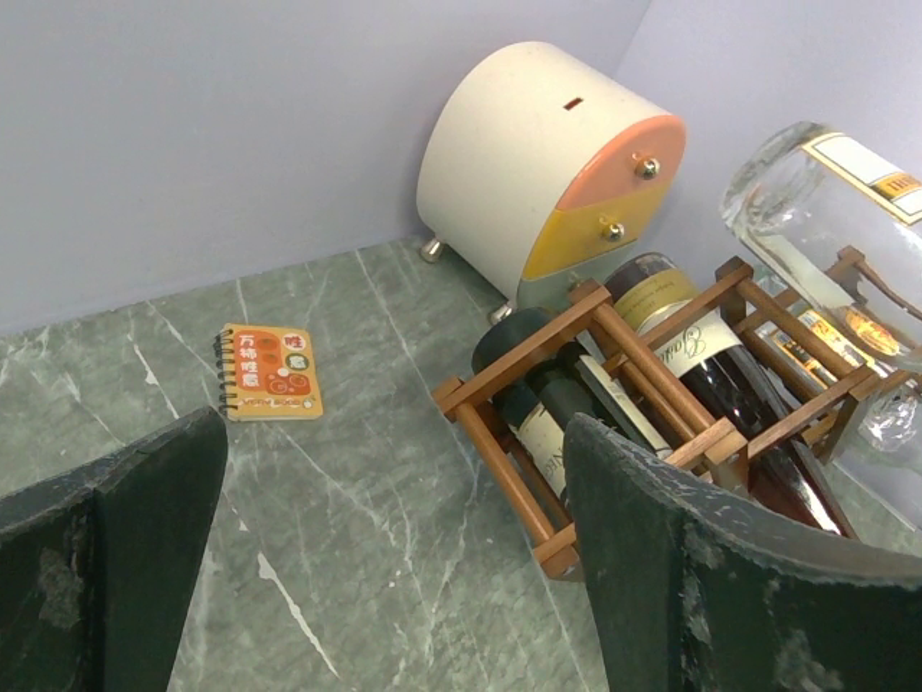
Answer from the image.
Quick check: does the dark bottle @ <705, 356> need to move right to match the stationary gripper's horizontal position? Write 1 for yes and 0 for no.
0

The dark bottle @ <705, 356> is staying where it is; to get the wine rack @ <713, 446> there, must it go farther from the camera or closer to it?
farther

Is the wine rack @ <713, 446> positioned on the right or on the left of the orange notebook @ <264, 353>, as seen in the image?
right

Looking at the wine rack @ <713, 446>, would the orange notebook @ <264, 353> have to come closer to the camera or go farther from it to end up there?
closer

